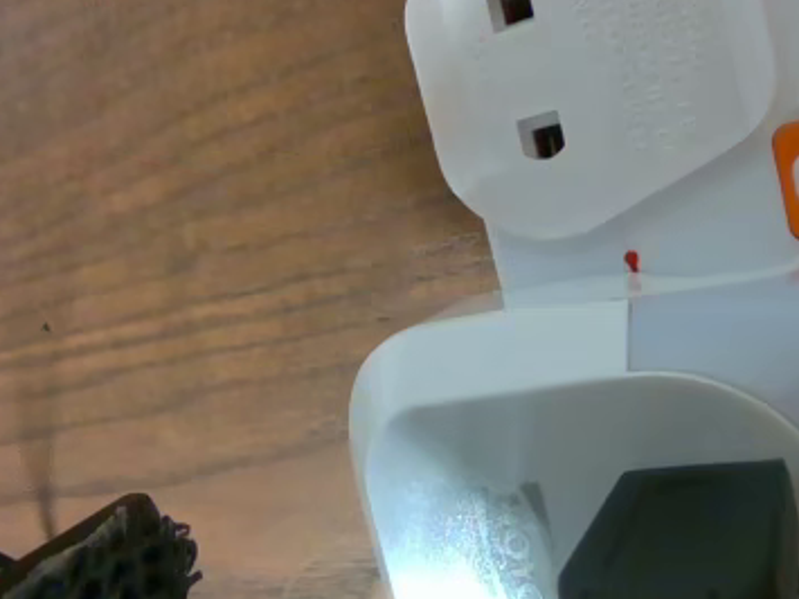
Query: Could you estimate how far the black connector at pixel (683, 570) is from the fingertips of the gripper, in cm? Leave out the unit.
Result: 4.6
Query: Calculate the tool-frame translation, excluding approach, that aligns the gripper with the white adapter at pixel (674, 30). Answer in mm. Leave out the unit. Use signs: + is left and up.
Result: -21, 59
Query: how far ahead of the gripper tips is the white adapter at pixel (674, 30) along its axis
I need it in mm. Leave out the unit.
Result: 26
